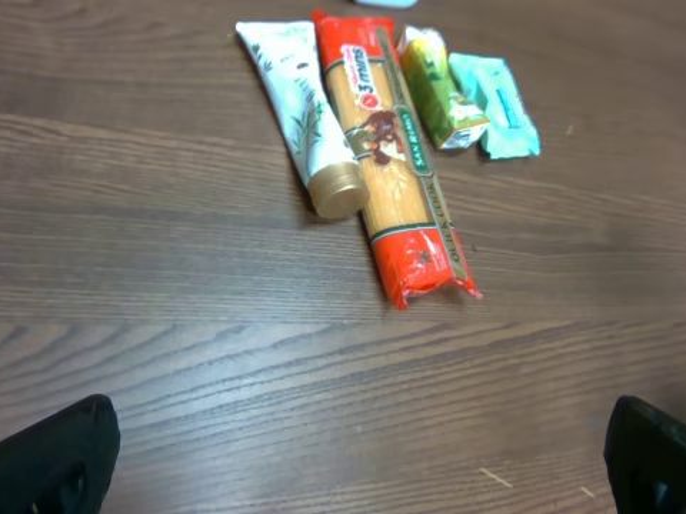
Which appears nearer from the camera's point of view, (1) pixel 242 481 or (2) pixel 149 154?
(1) pixel 242 481

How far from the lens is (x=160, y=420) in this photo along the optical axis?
30.9cm

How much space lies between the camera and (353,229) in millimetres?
415

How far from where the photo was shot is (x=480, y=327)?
0.423 meters

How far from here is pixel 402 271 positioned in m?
0.381

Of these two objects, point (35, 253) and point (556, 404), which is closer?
point (35, 253)

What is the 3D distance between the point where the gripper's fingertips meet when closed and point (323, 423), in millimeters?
266

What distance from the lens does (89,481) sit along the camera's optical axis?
8.8 cm

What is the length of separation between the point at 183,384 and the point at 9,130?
227 millimetres

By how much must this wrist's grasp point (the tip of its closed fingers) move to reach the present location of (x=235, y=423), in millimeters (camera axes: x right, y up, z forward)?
(-77, -82, 229)

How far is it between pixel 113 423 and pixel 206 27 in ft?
1.425

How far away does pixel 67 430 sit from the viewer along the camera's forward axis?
0.268ft

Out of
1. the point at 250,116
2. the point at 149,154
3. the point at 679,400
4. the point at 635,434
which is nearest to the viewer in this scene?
the point at 635,434

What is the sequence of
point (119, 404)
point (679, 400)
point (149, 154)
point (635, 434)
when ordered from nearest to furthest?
1. point (635, 434)
2. point (119, 404)
3. point (149, 154)
4. point (679, 400)

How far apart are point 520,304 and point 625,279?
161 mm

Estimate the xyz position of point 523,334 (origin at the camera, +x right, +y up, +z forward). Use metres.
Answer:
(0.173, -0.074, 0.437)

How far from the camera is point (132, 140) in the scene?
37.4 centimetres

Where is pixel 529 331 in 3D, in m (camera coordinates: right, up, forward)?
(0.180, -0.072, 0.441)

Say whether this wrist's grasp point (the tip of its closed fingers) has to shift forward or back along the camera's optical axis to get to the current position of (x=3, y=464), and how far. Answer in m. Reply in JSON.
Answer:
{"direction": "back", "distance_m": 0.026}

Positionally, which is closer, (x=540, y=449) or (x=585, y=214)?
(x=540, y=449)

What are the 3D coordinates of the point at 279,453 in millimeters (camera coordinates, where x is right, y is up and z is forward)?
(-44, -138, 327)

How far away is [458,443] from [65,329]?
0.998ft

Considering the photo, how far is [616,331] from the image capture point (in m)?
0.480

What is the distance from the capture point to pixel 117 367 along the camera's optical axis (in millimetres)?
312

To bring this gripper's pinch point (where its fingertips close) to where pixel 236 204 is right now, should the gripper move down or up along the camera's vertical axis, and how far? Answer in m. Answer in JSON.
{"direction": "up", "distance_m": 0.077}

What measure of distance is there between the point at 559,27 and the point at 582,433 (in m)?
0.560

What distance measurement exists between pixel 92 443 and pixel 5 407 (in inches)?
10.11
